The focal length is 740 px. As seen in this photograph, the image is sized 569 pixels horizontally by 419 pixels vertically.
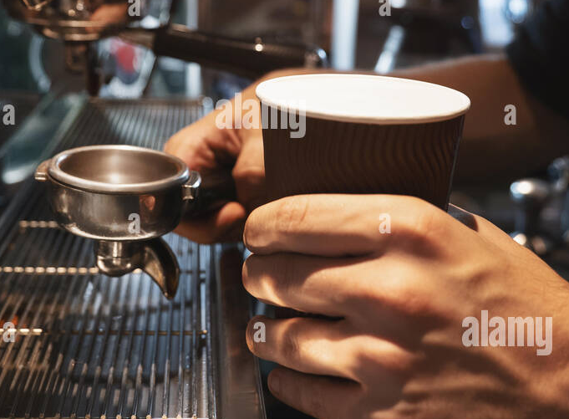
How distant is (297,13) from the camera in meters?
1.66

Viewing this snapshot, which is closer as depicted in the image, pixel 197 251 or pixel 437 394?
pixel 437 394

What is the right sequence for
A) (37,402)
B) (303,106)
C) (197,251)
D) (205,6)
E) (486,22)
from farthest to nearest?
(486,22) → (205,6) → (197,251) → (37,402) → (303,106)

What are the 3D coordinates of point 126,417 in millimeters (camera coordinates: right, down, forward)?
(-78, 103, 371)

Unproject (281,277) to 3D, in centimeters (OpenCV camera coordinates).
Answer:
(0, 3, 34)

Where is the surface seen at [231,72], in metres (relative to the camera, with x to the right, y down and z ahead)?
(-0.05, -0.14, 0.73)

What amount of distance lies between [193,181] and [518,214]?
163 cm

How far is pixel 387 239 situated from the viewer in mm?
319

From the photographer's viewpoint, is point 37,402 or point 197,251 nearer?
point 37,402

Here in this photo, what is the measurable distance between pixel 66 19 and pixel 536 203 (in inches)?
55.3

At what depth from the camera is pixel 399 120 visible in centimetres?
29

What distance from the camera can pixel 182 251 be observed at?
1.88 ft

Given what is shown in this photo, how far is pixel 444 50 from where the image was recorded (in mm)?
1684

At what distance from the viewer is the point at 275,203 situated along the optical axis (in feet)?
1.08

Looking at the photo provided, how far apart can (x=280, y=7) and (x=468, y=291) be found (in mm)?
1409

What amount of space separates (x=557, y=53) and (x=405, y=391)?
57 cm

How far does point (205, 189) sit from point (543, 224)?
1.91 metres

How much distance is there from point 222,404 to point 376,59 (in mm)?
1813

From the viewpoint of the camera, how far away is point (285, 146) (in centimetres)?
33

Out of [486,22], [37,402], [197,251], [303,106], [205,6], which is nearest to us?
[303,106]

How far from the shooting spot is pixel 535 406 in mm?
359

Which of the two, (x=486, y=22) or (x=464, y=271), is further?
(x=486, y=22)

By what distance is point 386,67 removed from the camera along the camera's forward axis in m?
1.72
